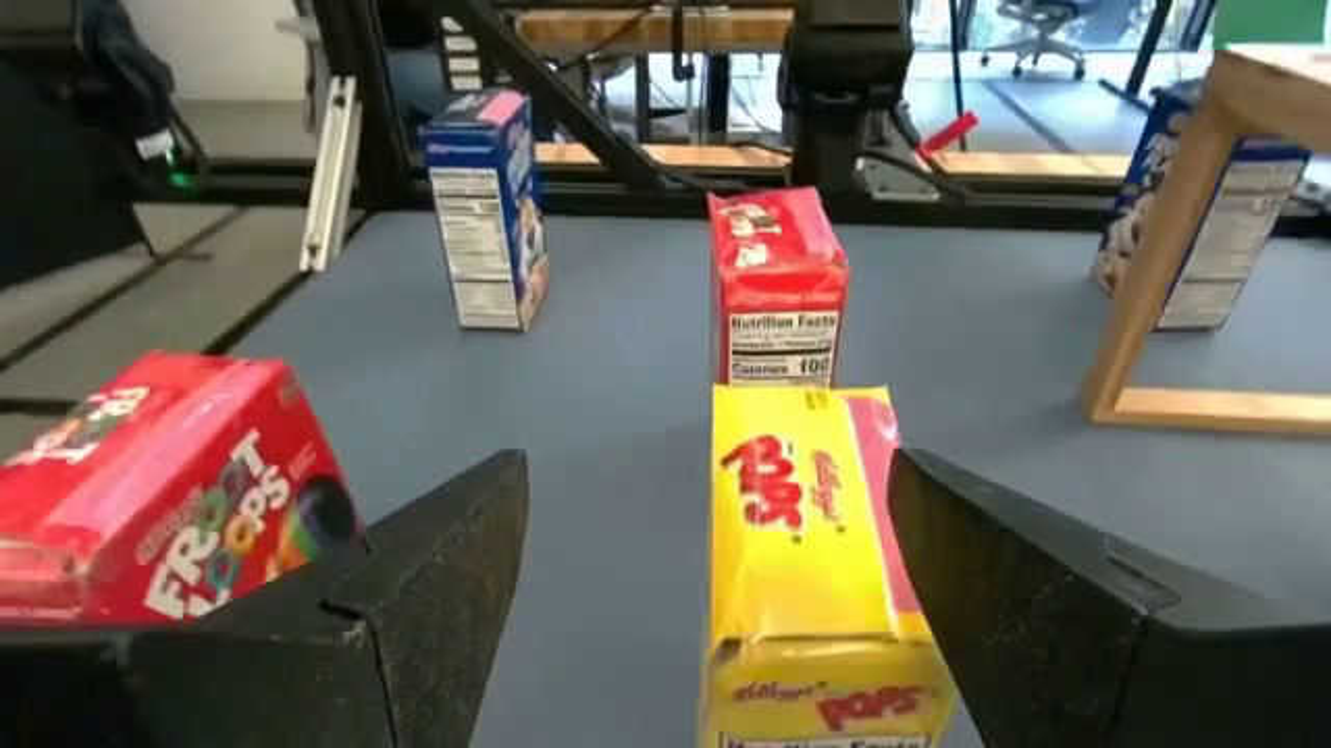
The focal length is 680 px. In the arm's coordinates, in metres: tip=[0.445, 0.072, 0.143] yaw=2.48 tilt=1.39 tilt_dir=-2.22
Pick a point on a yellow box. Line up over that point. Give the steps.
Yellow box: pixel (807, 551)
Where the gripper would land: (723, 565)
Gap right in the picture ≈ 0.015 m
Gap up in the picture ≈ 0.002 m
Picture right, in the arm's axes = (cos(yaw), sin(yaw)) = (cos(2.48), sin(2.48)) = (-0.789, 0.614)
Picture up, in the arm's axes = (-sin(yaw), cos(yaw)) = (-0.614, -0.789)
Move = gap right · picture right + gap up · picture up = 0.015 · (-0.789, 0.614) + 0.002 · (-0.614, -0.789) = (-0.013, 0.008) m
Target = tip + move = (0.445, 0.072) + (-0.013, 0.008) = (0.432, 0.080) m
Length of the move = √((-0.013)² + 0.008²) = 0.015 m
Already lined up (within 0.02 m)? 0.015 < 0.02, so yes
